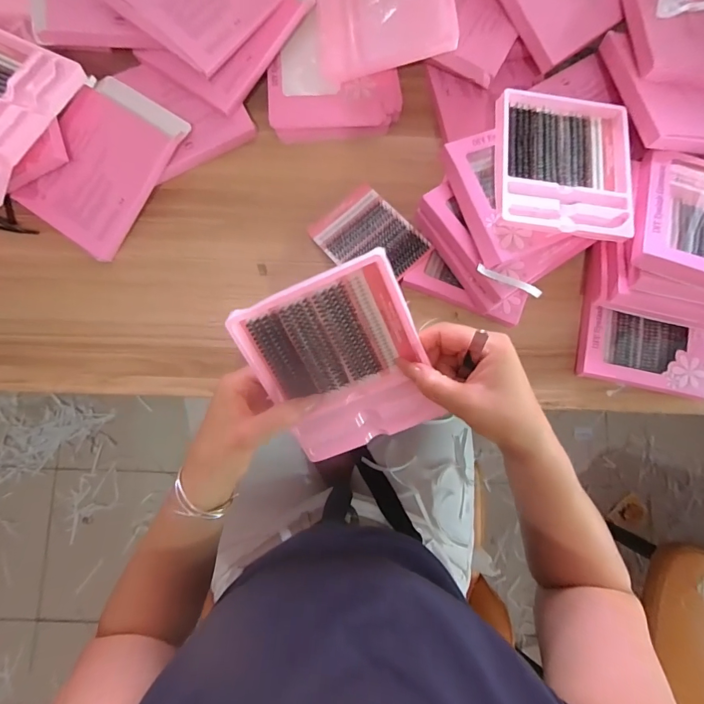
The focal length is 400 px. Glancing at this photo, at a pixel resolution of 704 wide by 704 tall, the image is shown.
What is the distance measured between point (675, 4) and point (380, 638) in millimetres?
669

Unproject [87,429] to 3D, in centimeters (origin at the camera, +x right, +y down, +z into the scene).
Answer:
(-78.2, 22.8, 117.4)

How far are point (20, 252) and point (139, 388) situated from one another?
208 mm

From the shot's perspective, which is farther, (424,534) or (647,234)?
(424,534)

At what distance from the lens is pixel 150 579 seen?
0.365 meters

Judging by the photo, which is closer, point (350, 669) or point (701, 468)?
point (350, 669)

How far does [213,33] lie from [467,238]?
360 mm

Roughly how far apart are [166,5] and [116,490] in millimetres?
1187

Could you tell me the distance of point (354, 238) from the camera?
1.553 feet

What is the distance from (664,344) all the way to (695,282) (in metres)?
0.104

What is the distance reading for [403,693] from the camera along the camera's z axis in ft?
0.800

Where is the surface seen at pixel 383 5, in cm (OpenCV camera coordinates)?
(3.7, -41.2, 47.2)

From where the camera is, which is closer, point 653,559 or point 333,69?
point 333,69

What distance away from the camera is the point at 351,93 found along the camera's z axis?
489 millimetres

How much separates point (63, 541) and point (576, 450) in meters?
1.526

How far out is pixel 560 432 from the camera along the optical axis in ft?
4.064

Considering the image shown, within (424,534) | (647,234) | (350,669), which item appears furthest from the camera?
(424,534)

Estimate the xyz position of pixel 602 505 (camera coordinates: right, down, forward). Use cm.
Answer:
(76.6, 46.6, 125.3)

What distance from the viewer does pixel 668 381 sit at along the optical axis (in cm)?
45.2

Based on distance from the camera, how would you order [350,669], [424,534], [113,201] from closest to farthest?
1. [350,669]
2. [113,201]
3. [424,534]

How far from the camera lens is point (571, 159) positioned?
16.69 inches

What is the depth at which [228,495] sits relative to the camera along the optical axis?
362 mm

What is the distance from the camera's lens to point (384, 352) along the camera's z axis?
337mm
